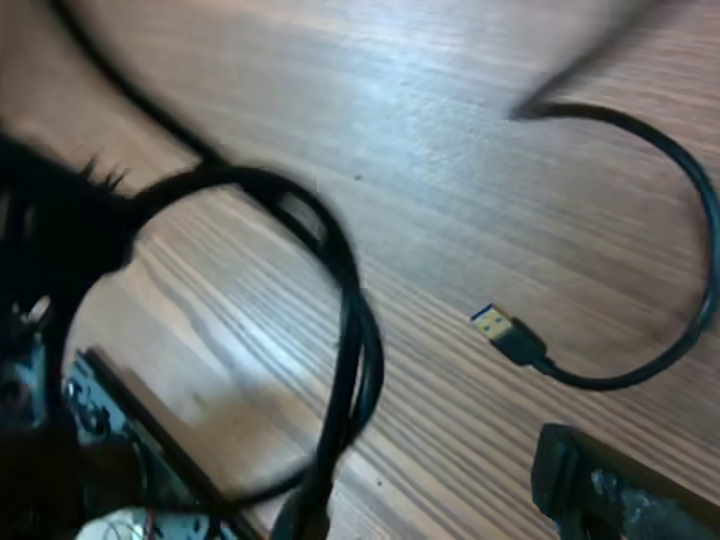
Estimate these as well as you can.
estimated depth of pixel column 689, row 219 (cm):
23.5
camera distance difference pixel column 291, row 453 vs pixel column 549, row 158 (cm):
8.2
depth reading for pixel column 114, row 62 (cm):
48.2
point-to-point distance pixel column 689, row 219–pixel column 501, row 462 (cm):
15.2
